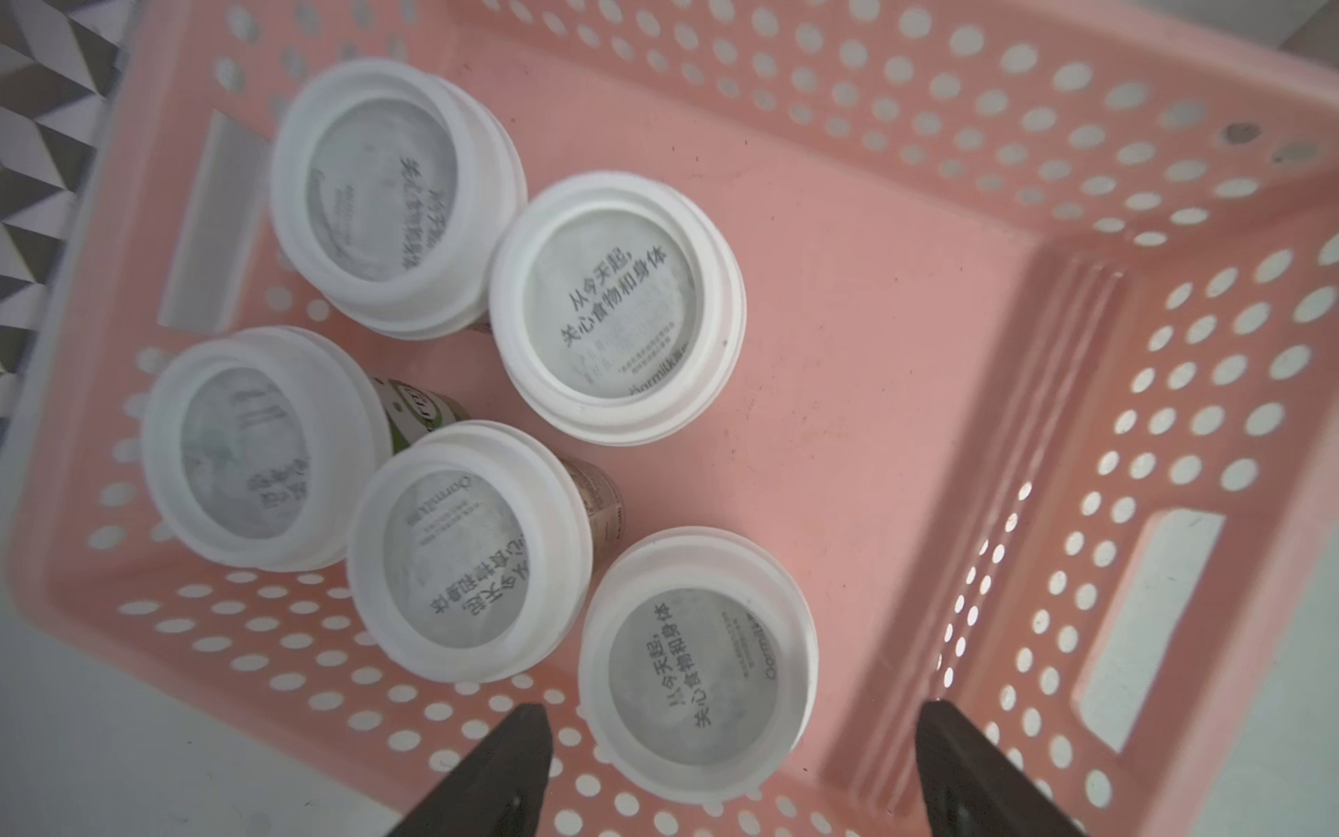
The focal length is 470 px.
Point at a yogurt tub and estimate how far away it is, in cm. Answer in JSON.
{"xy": [699, 640], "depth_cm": 13.7}
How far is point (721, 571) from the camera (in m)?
0.132
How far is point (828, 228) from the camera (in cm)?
19.7
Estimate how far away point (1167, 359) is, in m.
0.163
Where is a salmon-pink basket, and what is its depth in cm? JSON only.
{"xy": [1020, 199], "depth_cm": 17.4}
